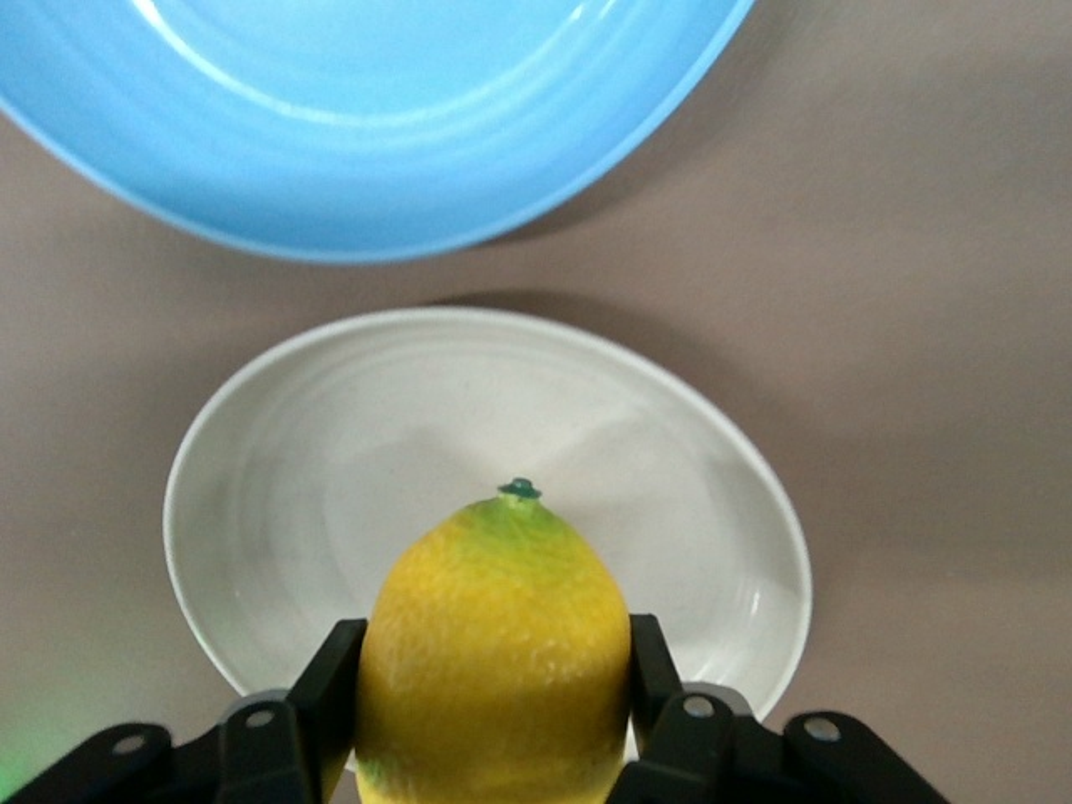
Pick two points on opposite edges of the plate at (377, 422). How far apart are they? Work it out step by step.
Physical span: about 17.8 cm
Edge pixels: (167, 493), (796, 520)
Span in pixels = sqrt((796 - 167)^2 + (520 - 493)^2) = 630 px
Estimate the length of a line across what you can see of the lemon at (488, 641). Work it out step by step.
Physical span: about 5.5 cm
Edge pixels: (364, 641), (628, 641)
Span in pixels = 628 - 364 = 264 px
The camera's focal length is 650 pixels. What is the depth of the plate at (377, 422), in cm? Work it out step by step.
Distance = focal length * physical span / span in pixels = 650 * 17.8 / 630 = 18.4 cm
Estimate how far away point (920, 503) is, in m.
0.188
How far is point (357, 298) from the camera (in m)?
0.184
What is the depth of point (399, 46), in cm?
15.1
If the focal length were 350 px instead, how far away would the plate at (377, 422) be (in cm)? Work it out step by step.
Distance = focal length * physical span / span in pixels = 350 * 17.8 / 630 = 9.9 cm
